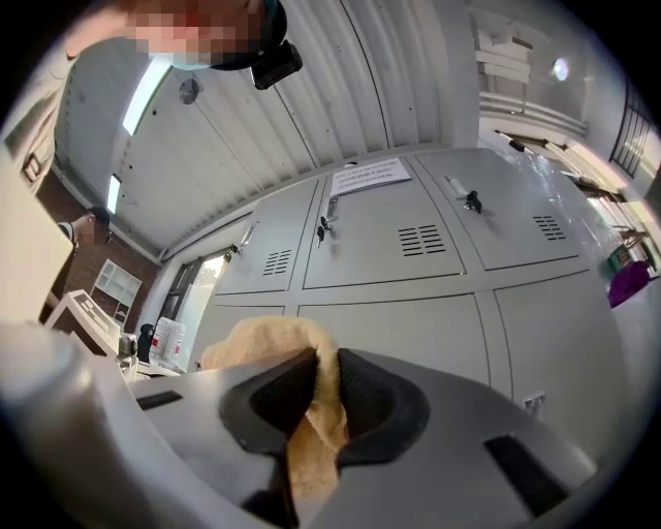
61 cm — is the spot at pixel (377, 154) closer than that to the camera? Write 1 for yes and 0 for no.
0
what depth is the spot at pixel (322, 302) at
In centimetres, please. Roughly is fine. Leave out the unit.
24
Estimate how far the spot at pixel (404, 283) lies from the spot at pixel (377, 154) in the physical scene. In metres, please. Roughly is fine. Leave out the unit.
1.45
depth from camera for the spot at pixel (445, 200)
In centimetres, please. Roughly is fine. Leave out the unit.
26
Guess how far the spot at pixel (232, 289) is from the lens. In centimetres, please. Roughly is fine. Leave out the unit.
35
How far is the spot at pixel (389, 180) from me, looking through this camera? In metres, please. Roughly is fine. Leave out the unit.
0.35
